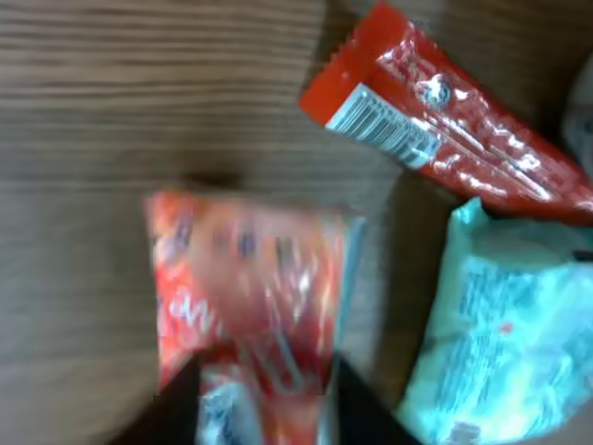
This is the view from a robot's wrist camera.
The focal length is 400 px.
Moving the wrappers at pixel (457, 124) the greatest distance sideways to touch a side border, which border, left or right, would it touch?
left
For someone standing in front of the camera and facing it, is the wrappers at pixel (457, 124) to their left or right?
left
